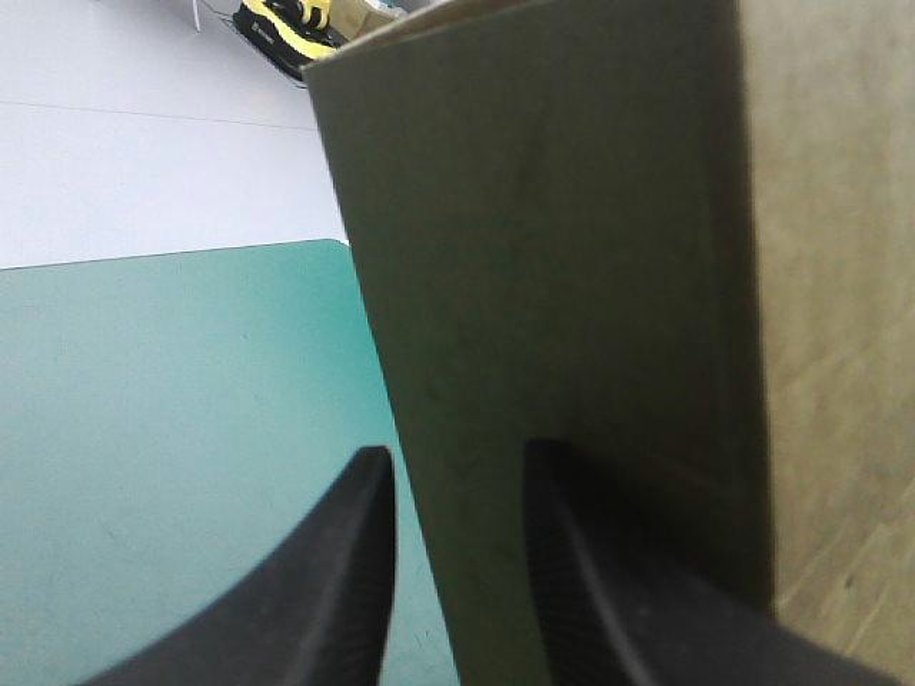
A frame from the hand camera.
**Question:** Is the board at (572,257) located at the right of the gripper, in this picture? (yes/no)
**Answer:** Yes

